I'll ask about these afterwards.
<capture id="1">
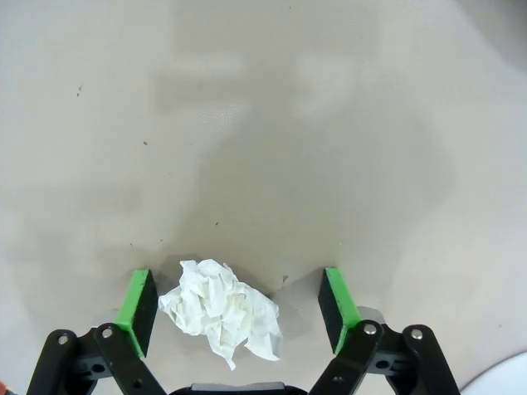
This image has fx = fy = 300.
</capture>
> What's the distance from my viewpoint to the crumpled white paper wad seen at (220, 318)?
0.129 m
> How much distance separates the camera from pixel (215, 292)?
0.124 m
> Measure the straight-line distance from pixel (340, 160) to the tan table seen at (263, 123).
0.035 m
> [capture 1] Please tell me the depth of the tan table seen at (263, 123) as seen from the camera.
0.113 m
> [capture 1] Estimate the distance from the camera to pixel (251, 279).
0.142 m
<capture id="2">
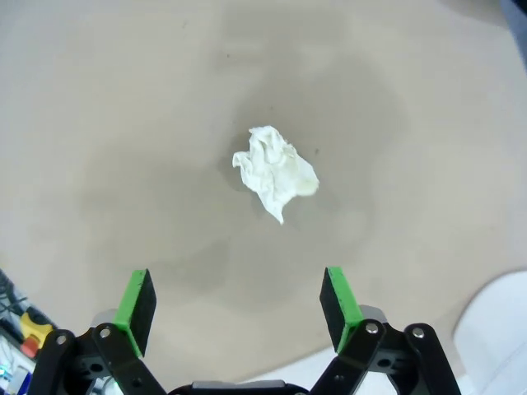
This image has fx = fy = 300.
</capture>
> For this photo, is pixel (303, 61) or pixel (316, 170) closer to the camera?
Pixel (303, 61)
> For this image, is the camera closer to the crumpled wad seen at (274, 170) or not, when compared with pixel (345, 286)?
No
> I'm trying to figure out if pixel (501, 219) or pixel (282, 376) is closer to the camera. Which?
Pixel (501, 219)
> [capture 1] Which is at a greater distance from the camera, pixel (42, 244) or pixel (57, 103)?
Pixel (42, 244)
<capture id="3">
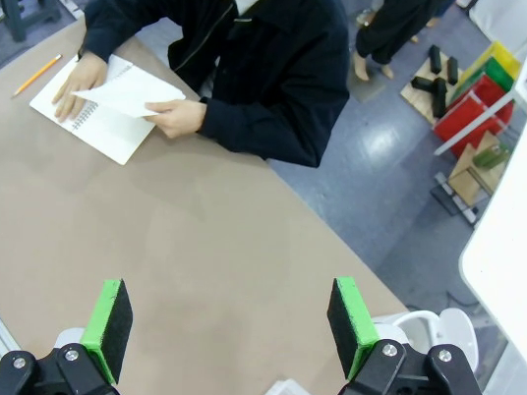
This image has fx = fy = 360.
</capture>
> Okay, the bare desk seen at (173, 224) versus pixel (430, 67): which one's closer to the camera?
The bare desk seen at (173, 224)
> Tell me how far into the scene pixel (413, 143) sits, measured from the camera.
2.042 m
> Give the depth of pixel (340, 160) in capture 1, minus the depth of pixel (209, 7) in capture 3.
-0.575 m
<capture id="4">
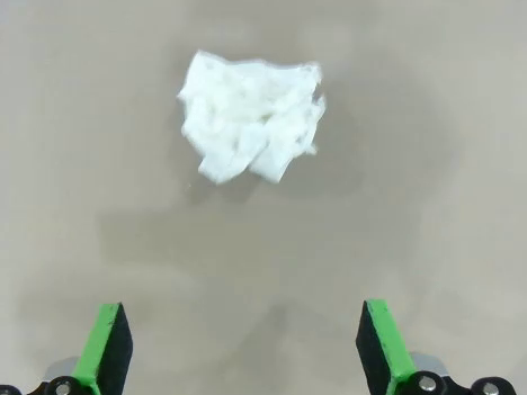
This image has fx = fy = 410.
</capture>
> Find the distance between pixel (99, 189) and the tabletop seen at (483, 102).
0.188 m
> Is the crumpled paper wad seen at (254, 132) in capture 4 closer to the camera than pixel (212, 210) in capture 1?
No
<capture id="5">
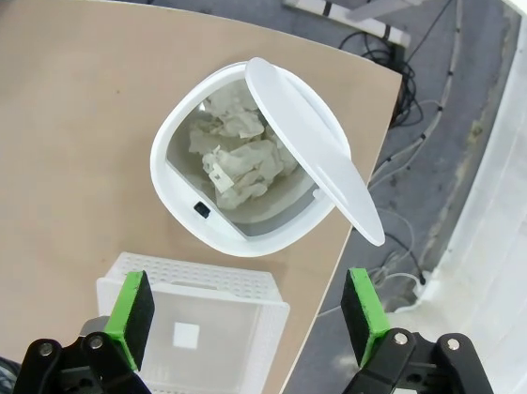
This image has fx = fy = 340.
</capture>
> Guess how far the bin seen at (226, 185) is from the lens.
0.333 m
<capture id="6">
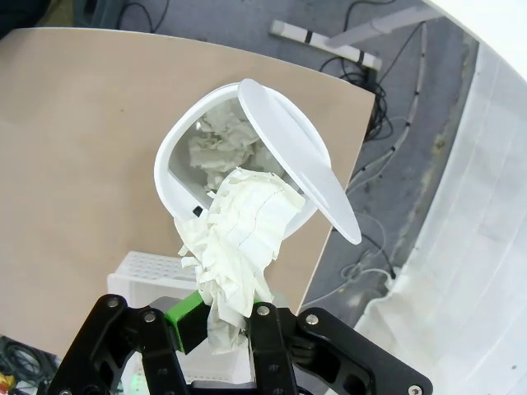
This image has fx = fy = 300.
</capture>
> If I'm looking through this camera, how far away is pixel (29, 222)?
0.352 m
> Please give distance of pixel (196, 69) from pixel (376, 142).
1.171 m
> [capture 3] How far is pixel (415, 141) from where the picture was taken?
2.054 m
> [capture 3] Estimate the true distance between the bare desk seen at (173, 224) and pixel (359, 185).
1.387 m
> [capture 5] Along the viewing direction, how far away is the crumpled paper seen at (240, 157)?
0.326 m
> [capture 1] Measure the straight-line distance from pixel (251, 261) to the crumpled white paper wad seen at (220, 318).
0.030 m
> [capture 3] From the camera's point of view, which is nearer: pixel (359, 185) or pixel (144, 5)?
Pixel (144, 5)
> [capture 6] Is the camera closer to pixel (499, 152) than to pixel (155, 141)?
No
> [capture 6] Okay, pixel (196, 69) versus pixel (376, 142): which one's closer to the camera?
Pixel (196, 69)
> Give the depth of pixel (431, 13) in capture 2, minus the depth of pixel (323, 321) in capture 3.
-0.479 m
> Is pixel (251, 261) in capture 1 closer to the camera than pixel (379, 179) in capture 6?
Yes
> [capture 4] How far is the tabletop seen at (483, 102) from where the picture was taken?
0.173 m
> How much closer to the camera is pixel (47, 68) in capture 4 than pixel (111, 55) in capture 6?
0.125 m
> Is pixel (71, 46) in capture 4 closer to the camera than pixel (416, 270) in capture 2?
Yes
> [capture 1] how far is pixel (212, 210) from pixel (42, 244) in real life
0.102 m
